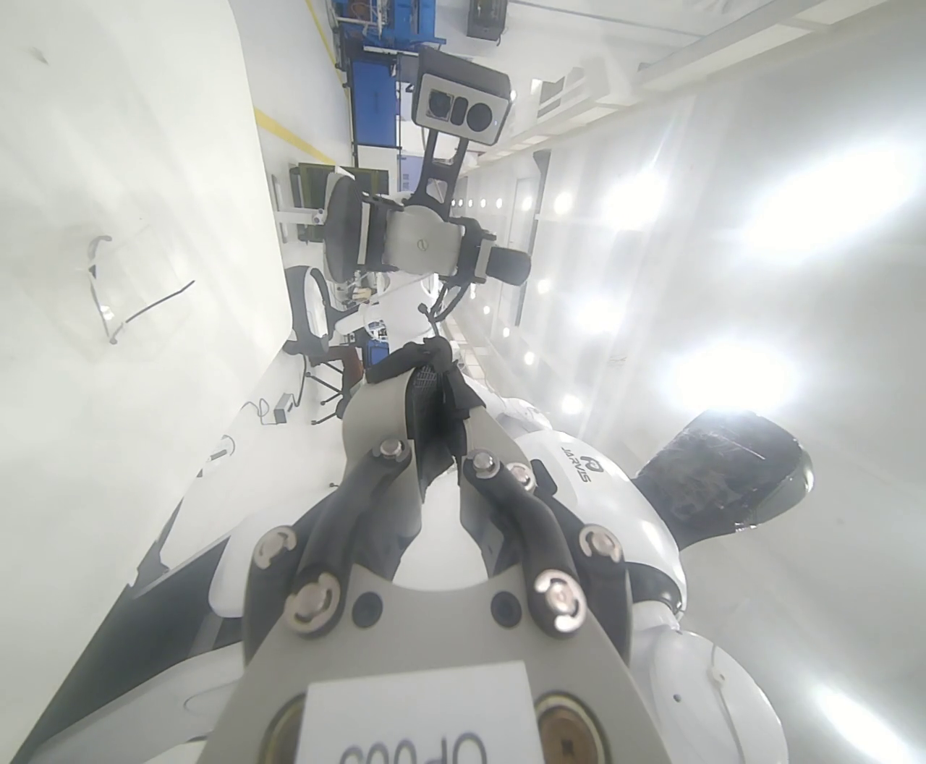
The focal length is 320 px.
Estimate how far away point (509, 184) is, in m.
6.241
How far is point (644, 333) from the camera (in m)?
4.310
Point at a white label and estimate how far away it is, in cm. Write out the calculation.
Position in the image: (474, 715)
Edge pixels: (304, 712), (534, 712)
Size in pixels = 534 - 304 = 230 px
Actual size ~ 3.2 cm
Distance = focal length * actual size / size in pixels = 320 * 3.2 / 230 = 4.5 cm
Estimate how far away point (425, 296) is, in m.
0.375
